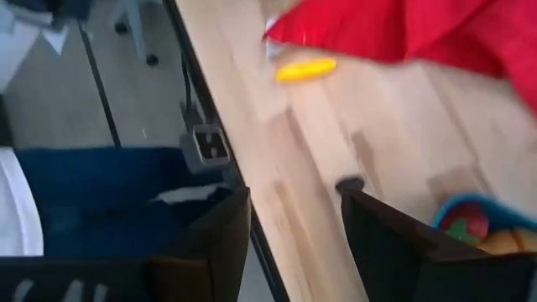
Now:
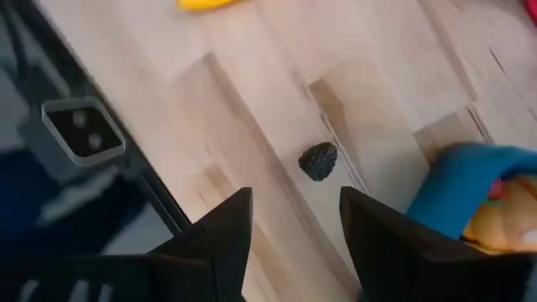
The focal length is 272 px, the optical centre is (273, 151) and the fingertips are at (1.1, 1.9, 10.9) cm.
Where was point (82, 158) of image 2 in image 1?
[206, 159]
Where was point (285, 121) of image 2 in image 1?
[331, 157]
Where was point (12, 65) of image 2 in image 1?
[184, 103]
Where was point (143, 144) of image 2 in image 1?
[239, 160]
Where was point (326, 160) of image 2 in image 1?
[355, 186]
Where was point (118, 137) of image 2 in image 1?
[226, 152]
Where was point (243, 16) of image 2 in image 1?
[314, 89]
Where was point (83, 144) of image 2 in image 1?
[208, 152]
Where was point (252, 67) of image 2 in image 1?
[315, 120]
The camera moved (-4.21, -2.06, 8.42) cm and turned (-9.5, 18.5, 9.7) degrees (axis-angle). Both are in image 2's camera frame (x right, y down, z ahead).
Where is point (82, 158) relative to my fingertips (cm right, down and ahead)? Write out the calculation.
Match in image 1: (206, 159)
Lens distortion: small
With the camera's turn undone = (206, 159) rotated by (9.5, -18.5, -9.7) degrees = (99, 133)
Parallax in y = 133 − 158 = -25 px
Pixels from centre = 133 − 151 = -18 px
Depth = (focal length × move down − pixels from centre × move ahead) / parallax = (272 × (-2.06) − (-18) × 8.42) / (-25) = (-560.32 − (-151.56)) / (-25) = -408.76 / (-25) = 16.4 cm
Right of the camera ≈ -11.7 cm
Down from the camera ≈ 0.4 cm
From the fingertips = (right, down, depth) − fingertips = (-11.7, 0.4, 16.4) − (1.1, 1.9, 10.9) = (-12.8, -1.5, 5.5) cm
Would closing now pinch that exact spot? no
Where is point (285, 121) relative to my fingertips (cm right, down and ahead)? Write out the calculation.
Match in image 1: (331, 157)
Lens distortion: small
With the camera's turn undone = (331, 157) rotated by (9.5, -18.5, -9.7) degrees = (239, 109)
Parallax in x = 239 − 285 = -46 px
Pixels from centre = 239 − 273 = -34 px
Depth = (focal length × move right − pixels from centre × move ahead) / parallax = (272 × (-4.21) − (-34) × 8.42) / (-46) = (-1145.12 − (-286.28)) / (-46) = -858.84 / (-46) = 18.7 cm
Right of the camera = (x − centre x) × depth / focal length = (285 − 273) × 18.7 / 272 = 0.8 cm
Down from the camera = (y − centre y) × depth / focal length = (121 − 151) × 18.7 / 272 = -2.1 cm
From the fingertips = (right, down, depth) − fingertips = (0.8, -2.1, 18.7) − (1.1, 1.9, 10.9) = (-0.3, -4.0, 7.8) cm
Would closing now pinch that exact spot? no
